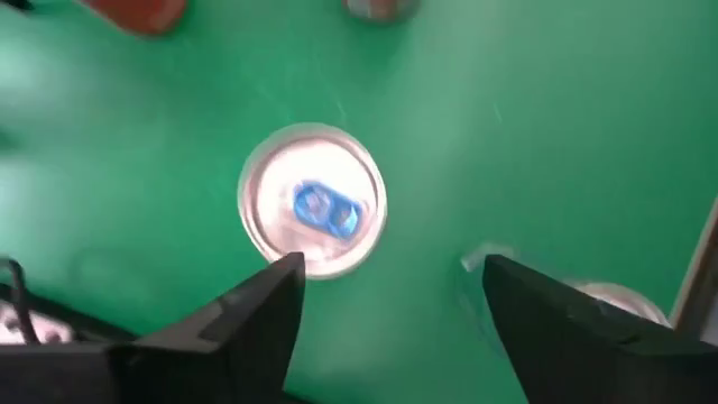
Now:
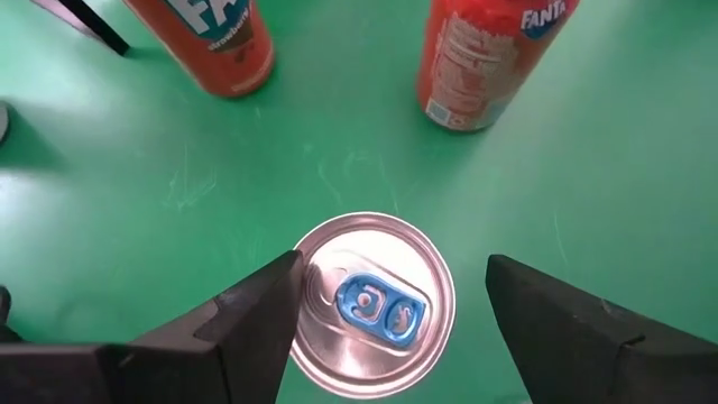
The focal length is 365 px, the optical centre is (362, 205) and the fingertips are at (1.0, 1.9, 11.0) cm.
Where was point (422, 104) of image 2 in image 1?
[343, 1]
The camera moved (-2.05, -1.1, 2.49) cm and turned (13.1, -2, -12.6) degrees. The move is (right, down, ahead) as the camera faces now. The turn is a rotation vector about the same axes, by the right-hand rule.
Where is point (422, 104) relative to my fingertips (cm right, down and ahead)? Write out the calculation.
Same point in image 1: (343, 1)
Lens distortion: small
With the camera's turn undone = (343, 1) rotated by (-13.1, 2, 12.6) degrees = (389, 101)
Disparity in x = 389 − 422 = -33 px
Pixels from centre = 389 − 362 = 27 px
Depth = (focal length × move right − pixels from centre × move ahead) ÷ disparity = (365 × (-2.05) − 27 × 2.49) ÷ (-33) = (-748.25 − 67.23) ÷ (-33) = -815.48 ÷ (-33) = 24.7 cm
Right of the camera = (x − centre x) × depth ÷ focal length = (422 − 362) × 24.7 ÷ 365 = 4.1 cm
Down from the camera = (y − centre y) × depth ÷ focal length = (104 − 205) × 24.7 ÷ 365 = -6.8 cm
Offset = (right, down, depth) − fingertips = (4.1, -6.8, 24.7) − (1.0, 1.9, 11.0) = (3.1, -8.7, 13.7) cm
Between the fingers? no
